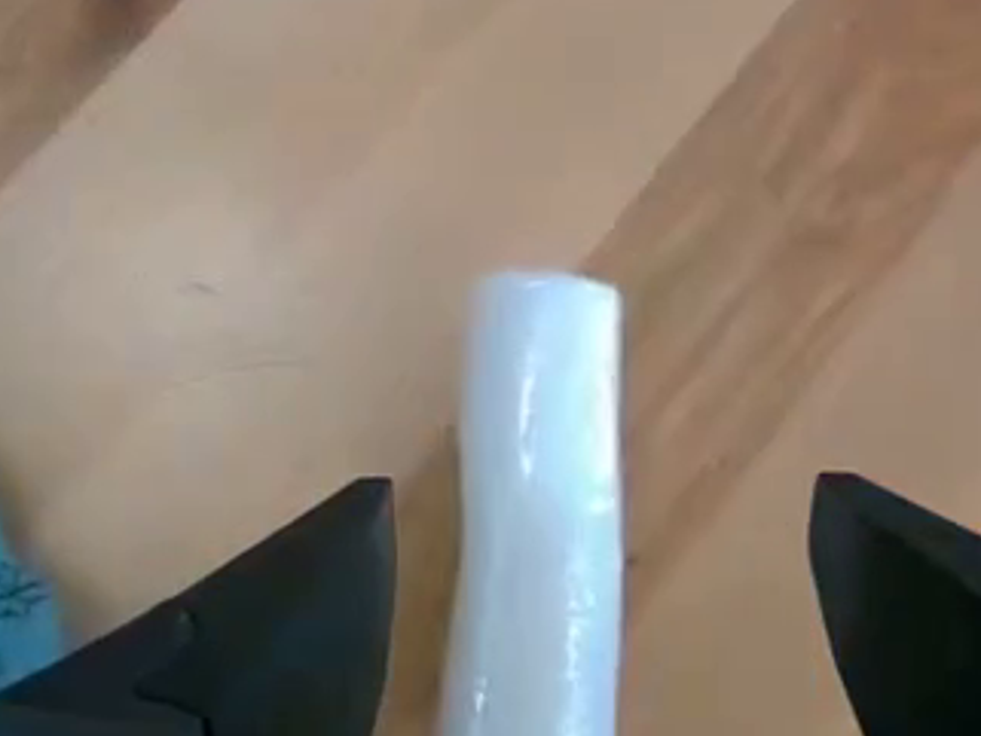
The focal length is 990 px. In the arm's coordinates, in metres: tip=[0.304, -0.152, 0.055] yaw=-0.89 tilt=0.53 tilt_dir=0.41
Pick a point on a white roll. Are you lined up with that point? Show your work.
White roll: pixel (536, 532)
Where the gripper would land: (536, 519)
Error right in the image ~ 0.000 m
Error up in the image ~ -0.002 m
Image right, in the arm's axes = (cos(yaw), sin(yaw)) = (cos(-0.89), sin(-0.89)) = (0.629, -0.777)
Image up, in the arm's axes = (-sin(yaw), cos(yaw)) = (0.777, 0.629)
Move = error right * image right + error up * image up = 0.000 * (0.629, -0.777) + (-0.002) * (0.777, 0.629) = (-0.002, -0.001) m
Goal = tip + move = (0.304, -0.152) + (-0.002, -0.001) = (0.302, -0.153) m
Distance to move = sqrt((-0.002)**2 + (-0.001)**2) = 0.002 m
Lined up (within 0.02 m)? 0.002 < 0.02, so yes
